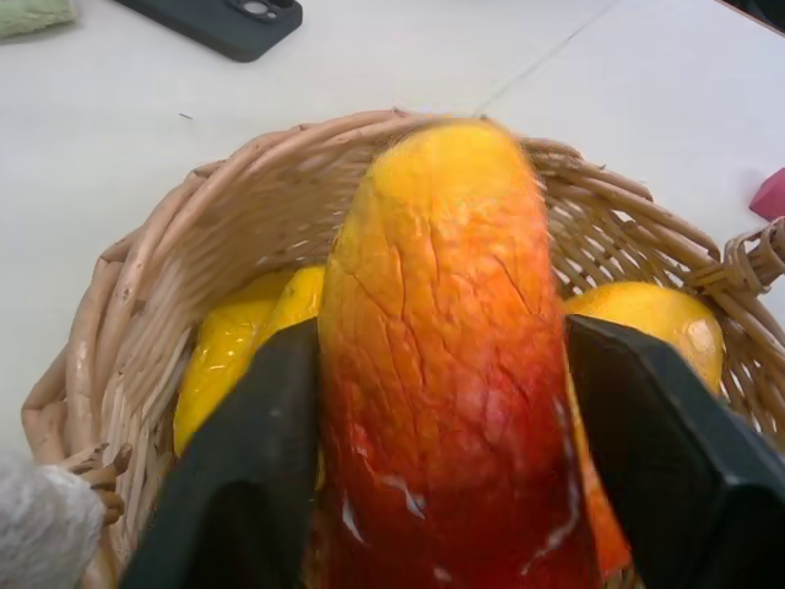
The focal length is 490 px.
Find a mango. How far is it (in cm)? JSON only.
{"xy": [448, 356], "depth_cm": 7.3}
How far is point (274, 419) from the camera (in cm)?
6.4
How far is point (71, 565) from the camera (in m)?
0.08
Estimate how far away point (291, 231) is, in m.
0.18
